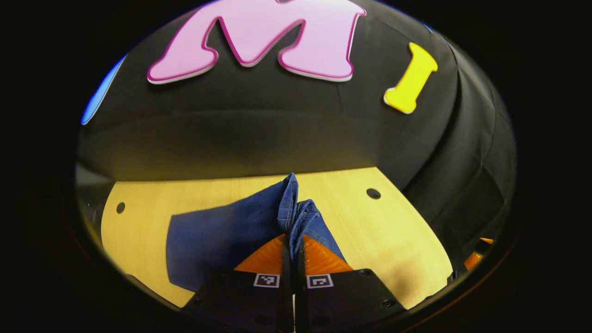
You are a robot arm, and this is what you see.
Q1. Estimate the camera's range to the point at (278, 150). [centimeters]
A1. 34.2 centimeters

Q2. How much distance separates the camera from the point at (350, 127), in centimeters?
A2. 32.5 centimeters

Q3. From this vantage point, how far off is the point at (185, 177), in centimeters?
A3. 32.2 centimeters

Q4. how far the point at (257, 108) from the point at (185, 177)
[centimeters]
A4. 29.1 centimeters

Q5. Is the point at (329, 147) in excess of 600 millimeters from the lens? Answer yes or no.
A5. No

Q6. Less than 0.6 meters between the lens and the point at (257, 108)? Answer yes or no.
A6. Yes

